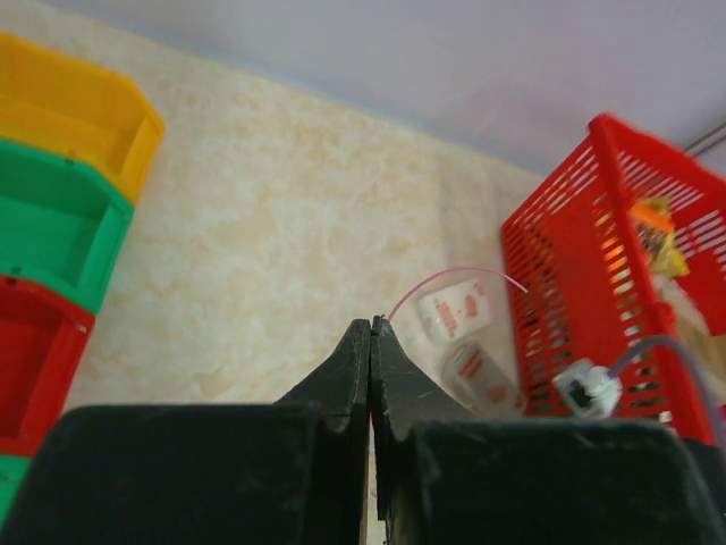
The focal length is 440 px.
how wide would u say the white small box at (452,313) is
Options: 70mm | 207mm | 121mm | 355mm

70mm

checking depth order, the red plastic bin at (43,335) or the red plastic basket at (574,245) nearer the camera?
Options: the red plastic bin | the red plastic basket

the red plastic bin

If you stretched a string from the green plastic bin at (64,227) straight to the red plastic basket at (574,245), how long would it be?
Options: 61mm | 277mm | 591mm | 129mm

591mm

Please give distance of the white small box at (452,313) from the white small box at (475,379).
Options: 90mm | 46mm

90mm

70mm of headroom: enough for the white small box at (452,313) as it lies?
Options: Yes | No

Yes

